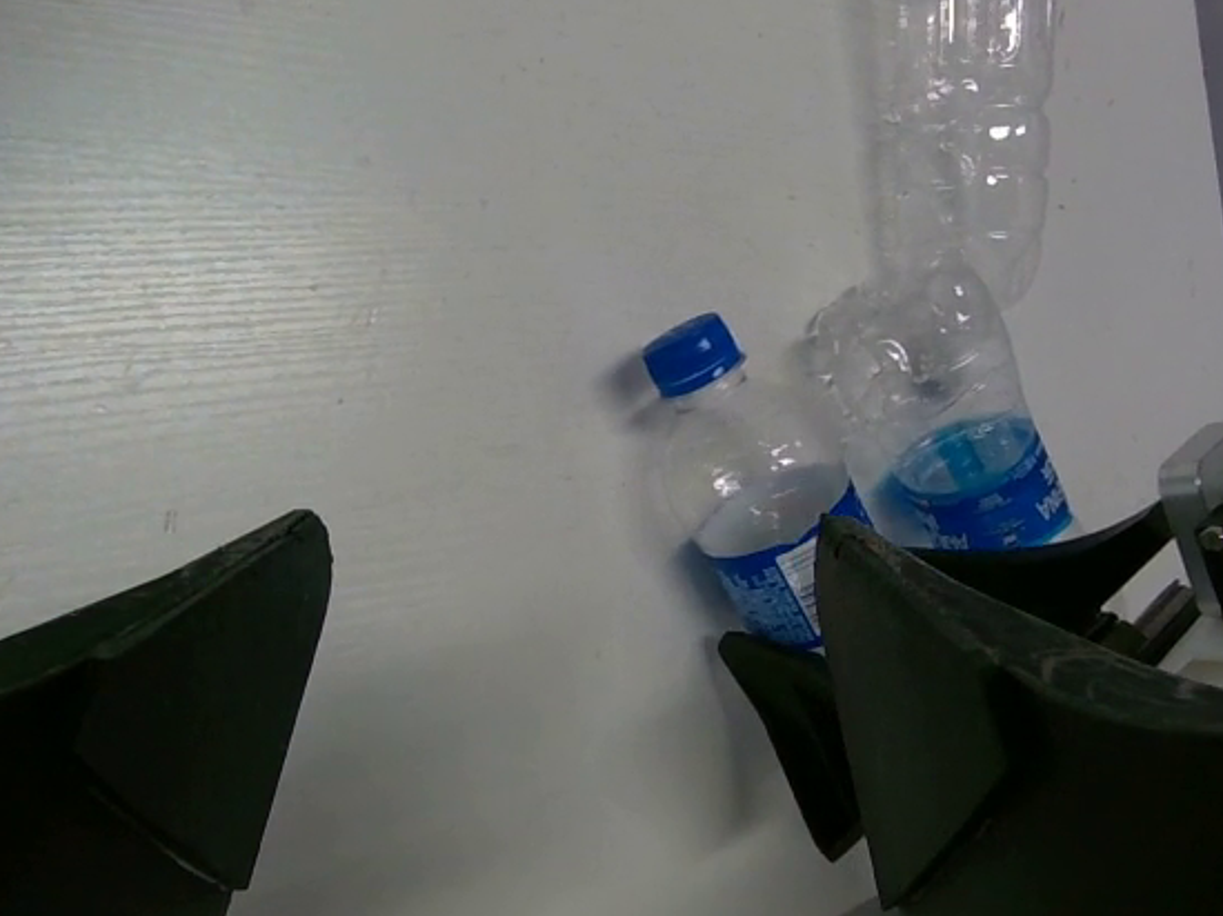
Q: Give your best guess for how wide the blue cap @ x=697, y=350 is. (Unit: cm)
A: Around 2.9 centimeters across.
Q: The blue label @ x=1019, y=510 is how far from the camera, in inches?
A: The depth is 13.3 inches.
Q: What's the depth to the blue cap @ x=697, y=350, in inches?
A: 11.3 inches, roughly.
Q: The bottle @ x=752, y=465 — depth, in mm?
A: It's roughly 302 millimeters from the lens.
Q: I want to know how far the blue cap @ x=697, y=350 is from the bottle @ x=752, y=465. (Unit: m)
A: Approximately 0.046 meters.
